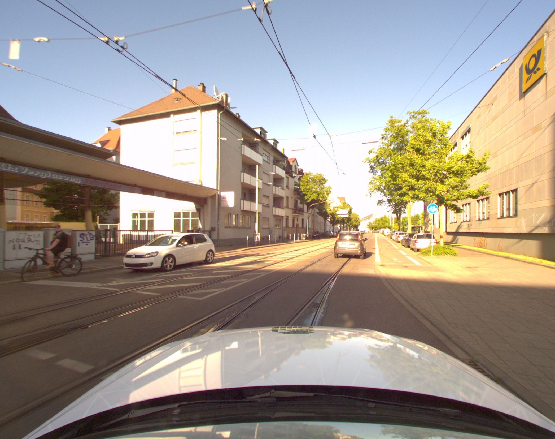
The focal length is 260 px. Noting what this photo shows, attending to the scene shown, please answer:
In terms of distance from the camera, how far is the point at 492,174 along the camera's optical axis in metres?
18.0

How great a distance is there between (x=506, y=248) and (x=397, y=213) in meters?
27.2

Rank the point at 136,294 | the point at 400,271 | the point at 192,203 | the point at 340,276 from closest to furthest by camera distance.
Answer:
the point at 136,294 → the point at 340,276 → the point at 400,271 → the point at 192,203

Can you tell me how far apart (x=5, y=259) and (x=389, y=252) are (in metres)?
20.5

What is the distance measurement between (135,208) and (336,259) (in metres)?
22.1

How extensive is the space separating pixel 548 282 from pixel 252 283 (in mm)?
9037

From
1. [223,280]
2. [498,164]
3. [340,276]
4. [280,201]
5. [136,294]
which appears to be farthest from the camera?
[280,201]

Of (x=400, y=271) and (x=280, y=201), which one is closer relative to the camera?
(x=400, y=271)

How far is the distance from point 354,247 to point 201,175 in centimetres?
1603

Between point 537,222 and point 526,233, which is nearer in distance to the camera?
point 537,222

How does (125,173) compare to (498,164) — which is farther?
(498,164)

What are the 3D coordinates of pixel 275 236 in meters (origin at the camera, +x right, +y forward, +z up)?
(-0.23, 29.31, -1.94)

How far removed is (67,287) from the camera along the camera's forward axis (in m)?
6.82

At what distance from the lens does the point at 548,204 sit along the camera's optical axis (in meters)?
12.0

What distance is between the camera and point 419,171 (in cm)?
1663

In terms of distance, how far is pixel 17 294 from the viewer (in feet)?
20.5

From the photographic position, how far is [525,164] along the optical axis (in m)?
14.0

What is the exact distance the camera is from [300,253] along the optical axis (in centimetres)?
1672

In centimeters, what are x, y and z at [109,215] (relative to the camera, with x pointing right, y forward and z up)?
(-2593, 4101, 48)

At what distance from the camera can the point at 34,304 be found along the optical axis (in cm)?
533

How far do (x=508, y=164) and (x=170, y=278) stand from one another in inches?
799

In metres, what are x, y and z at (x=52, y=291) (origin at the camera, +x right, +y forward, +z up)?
(-5.47, 6.44, -1.74)

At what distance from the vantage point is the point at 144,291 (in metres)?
6.37
